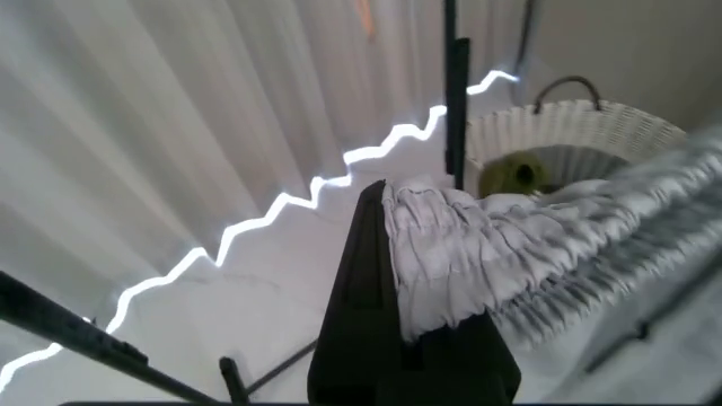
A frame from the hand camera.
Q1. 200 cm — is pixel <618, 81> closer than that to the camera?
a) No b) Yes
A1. b

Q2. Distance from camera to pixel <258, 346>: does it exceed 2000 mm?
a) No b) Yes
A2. a

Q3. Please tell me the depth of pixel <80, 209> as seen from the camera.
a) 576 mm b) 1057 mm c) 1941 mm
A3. b

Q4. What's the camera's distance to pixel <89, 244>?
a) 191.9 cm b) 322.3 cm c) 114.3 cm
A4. c

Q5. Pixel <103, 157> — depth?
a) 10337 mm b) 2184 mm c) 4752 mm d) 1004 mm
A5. d

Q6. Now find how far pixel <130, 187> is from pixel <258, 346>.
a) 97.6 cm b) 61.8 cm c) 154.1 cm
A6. b

